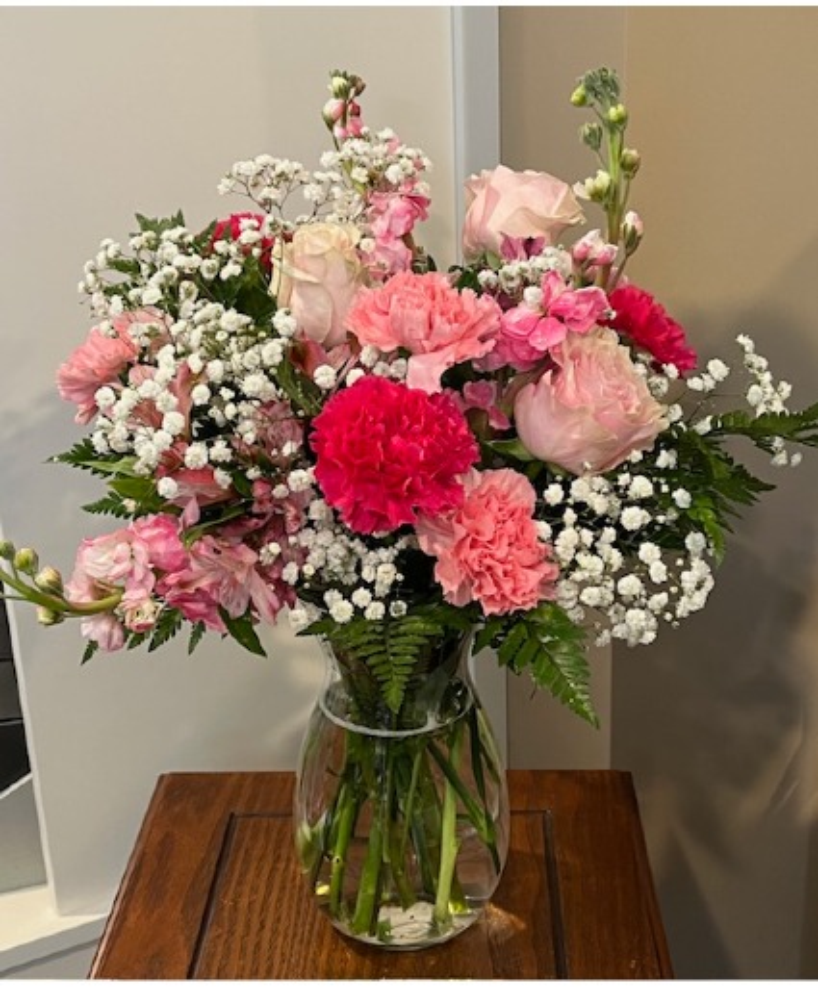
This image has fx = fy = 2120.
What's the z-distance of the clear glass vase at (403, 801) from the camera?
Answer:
121.6 centimetres
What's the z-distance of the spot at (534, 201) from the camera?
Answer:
116.5 centimetres
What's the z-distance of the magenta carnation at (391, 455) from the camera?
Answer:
105.0 centimetres
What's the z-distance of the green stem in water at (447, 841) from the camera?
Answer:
123.1 centimetres
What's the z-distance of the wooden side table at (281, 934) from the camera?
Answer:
128.8 centimetres
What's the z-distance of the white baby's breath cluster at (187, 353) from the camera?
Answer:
110.6 centimetres
